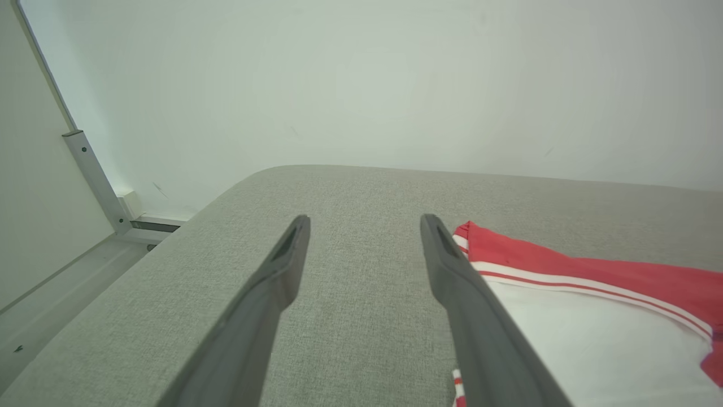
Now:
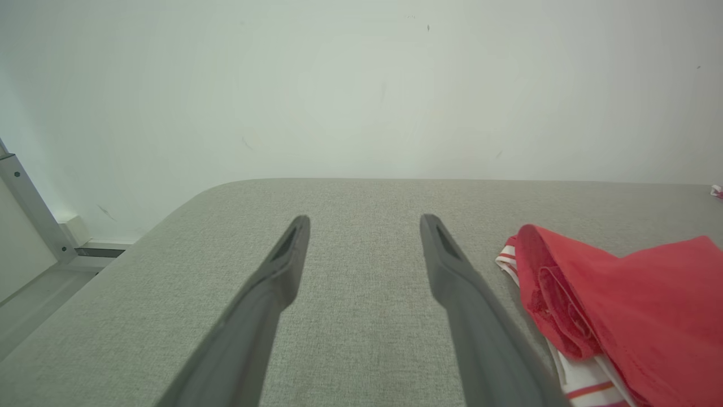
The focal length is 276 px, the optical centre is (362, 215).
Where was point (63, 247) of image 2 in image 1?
[120, 219]
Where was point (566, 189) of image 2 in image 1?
[626, 192]
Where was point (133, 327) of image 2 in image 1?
[197, 293]
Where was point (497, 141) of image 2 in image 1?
[550, 138]
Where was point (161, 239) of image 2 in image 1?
[217, 216]
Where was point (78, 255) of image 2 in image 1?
[133, 228]
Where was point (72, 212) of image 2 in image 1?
[129, 187]
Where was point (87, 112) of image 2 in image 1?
[148, 94]
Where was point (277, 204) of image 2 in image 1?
[325, 189]
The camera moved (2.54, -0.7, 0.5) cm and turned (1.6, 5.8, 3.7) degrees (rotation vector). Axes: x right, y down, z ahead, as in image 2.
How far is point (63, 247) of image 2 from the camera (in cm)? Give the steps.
Match in image 1: (120, 219)
Lens distortion: too large to triangulate
Depth by eye ≈ 74.4 cm
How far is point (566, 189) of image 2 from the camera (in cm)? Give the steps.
Match in image 1: (626, 192)
Lens distortion: too large to triangulate
Depth by eye ≈ 44.7 cm
